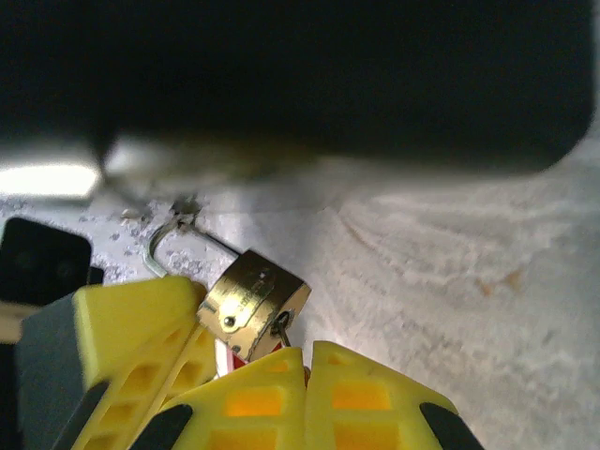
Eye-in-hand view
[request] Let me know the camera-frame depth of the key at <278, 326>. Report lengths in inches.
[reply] 4.1 inches or so.
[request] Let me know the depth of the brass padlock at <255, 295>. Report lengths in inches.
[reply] 4.0 inches or so.
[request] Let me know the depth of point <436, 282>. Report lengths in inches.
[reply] 3.6 inches or so.
